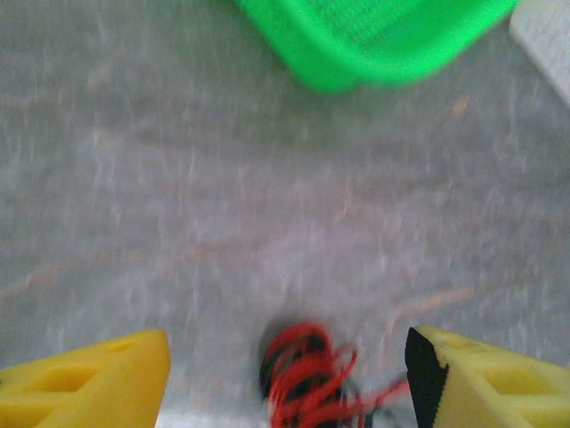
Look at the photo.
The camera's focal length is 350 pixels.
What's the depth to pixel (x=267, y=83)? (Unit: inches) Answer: 11.0
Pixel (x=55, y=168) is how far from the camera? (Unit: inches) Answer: 9.2
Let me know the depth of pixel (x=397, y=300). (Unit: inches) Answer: 11.2
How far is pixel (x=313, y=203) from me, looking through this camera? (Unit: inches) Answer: 10.9
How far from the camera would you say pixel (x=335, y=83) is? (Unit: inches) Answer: 10.4
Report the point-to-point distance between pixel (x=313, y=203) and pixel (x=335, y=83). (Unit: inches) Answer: 3.6
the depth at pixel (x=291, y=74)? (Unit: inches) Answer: 11.2
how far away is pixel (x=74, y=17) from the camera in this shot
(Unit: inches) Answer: 9.8
